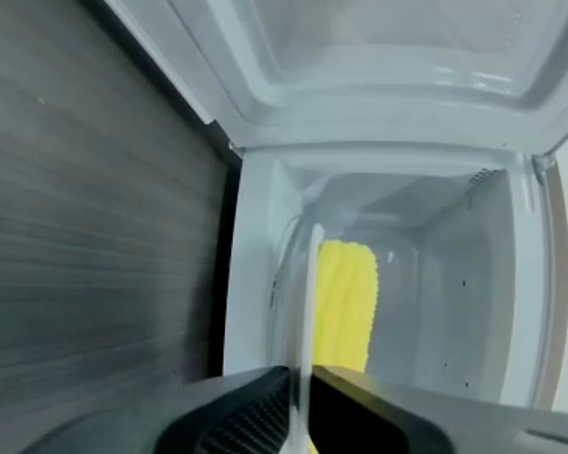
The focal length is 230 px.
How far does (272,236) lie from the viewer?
0.18 metres

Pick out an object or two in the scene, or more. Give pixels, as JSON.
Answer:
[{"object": "corn", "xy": [346, 304]}, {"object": "plate", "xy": [311, 316]}]

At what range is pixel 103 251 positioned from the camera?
0.317 ft

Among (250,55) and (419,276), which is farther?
(419,276)

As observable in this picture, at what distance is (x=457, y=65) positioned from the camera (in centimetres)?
9.1

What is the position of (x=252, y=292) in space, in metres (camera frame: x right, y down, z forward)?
(-0.023, 0.047, 0.163)

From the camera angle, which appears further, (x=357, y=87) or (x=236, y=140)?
(x=236, y=140)

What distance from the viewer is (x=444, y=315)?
9.92 inches

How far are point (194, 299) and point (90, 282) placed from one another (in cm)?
7.9

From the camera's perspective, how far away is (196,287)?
16.2 cm

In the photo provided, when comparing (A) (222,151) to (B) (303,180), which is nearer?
(A) (222,151)

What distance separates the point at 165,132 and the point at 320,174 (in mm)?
125

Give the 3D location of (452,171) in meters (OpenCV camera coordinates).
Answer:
(0.127, -0.046, 0.154)

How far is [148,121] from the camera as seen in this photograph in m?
0.12

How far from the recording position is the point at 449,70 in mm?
95

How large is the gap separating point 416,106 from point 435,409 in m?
0.15

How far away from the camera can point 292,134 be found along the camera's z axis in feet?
0.53

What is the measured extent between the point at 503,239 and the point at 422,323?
0.24m
